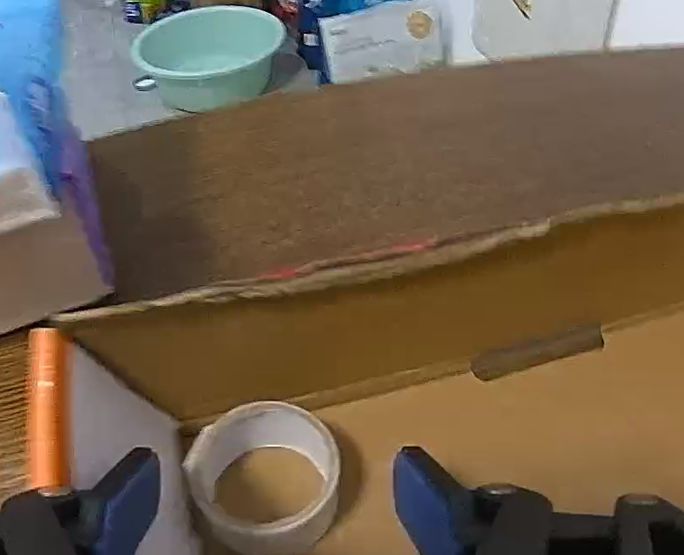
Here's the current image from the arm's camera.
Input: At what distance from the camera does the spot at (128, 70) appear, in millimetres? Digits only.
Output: 1854
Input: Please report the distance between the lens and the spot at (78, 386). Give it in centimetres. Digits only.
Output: 15.6
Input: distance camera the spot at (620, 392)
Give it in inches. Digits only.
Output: 8.8
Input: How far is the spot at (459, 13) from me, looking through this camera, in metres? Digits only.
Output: 1.397
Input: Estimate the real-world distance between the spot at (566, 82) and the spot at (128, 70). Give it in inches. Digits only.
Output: 69.1
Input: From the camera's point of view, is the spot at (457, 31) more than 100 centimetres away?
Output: yes
